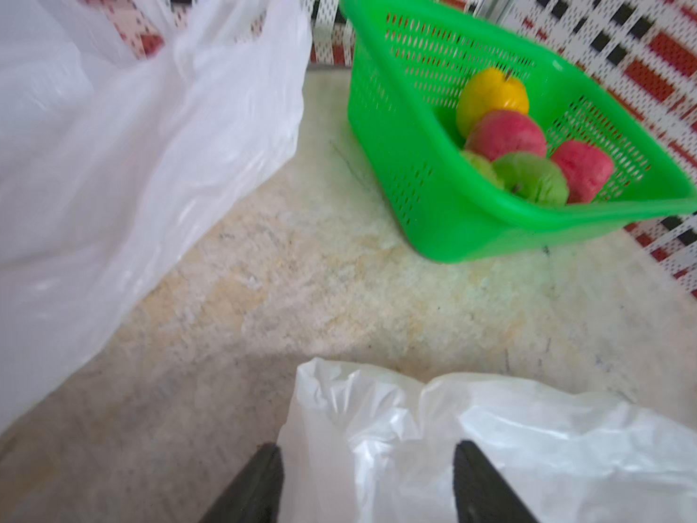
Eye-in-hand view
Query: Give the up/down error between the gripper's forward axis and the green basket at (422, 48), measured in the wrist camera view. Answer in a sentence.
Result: According to the wrist camera, the green basket sits relative to the claw's center line at 141 millimeters up.
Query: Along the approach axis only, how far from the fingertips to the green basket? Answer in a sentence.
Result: Counting only the direction the gripper points, the green basket is ahead of the jaw tips by 342 millimeters.
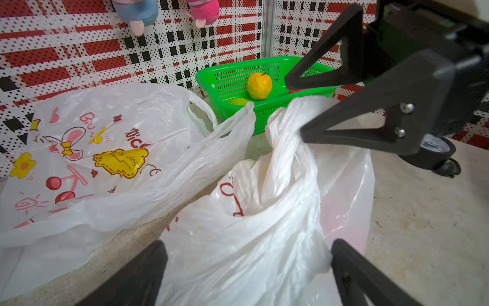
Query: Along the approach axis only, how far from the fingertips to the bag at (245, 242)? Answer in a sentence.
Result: Counting only the direction the gripper points, the bag at (245, 242) is ahead of the jaw tips by 5 millimeters.
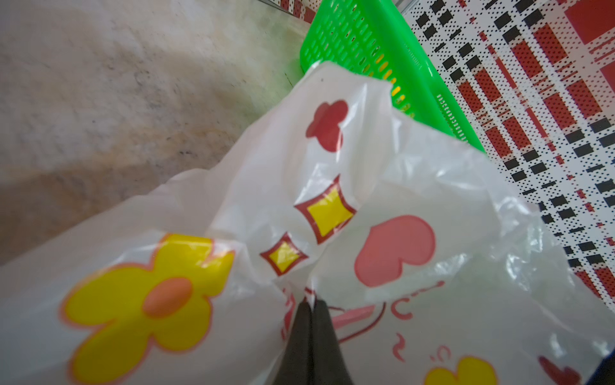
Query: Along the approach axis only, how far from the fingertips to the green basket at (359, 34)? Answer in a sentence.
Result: Counting only the direction the gripper points, the green basket is ahead of the jaw tips by 142 millimeters.
